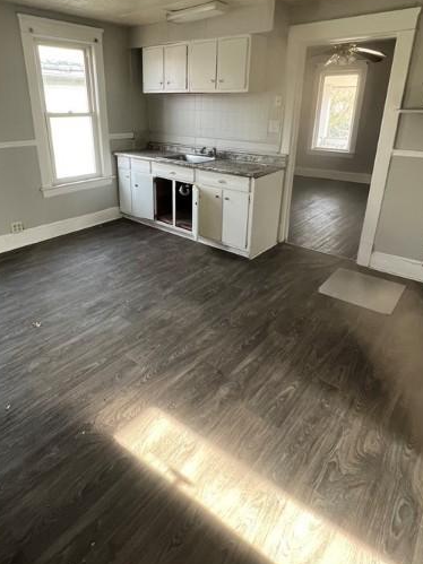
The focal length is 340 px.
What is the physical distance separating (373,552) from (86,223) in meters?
4.05

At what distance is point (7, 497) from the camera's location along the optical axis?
153cm

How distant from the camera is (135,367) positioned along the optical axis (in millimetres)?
2223

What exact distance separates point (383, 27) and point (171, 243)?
9.32 ft

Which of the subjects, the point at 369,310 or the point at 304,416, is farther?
the point at 369,310

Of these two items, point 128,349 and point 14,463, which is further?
point 128,349

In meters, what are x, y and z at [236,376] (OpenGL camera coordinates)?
(0.14, -0.56, -2.21)

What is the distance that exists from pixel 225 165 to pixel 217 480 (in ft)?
9.68

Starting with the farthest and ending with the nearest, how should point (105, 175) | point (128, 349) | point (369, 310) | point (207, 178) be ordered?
1. point (105, 175)
2. point (207, 178)
3. point (369, 310)
4. point (128, 349)

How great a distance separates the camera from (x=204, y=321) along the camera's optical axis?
2.68m

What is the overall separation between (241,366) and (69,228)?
118 inches

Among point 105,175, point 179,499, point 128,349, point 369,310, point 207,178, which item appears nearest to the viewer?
point 179,499

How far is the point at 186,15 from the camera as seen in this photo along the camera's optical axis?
122 inches

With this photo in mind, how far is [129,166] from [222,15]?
200cm

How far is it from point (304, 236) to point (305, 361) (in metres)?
2.25

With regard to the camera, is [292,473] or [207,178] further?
[207,178]

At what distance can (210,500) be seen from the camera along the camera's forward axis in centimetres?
159

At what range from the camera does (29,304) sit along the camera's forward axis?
2765 millimetres

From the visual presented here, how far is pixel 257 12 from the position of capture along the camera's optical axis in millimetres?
2951

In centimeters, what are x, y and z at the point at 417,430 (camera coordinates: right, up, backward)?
(105, -73, -197)

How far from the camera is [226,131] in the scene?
3.88 metres

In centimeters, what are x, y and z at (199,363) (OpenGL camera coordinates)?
(-9, -50, -229)

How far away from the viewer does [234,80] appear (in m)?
3.31
